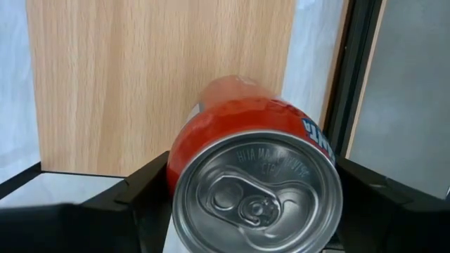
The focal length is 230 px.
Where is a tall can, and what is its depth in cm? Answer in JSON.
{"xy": [254, 182], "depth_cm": 7.3}
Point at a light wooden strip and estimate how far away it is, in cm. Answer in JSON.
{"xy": [130, 55], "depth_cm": 17.5}
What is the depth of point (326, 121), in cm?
24.1
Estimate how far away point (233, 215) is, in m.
0.076
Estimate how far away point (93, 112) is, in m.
0.185
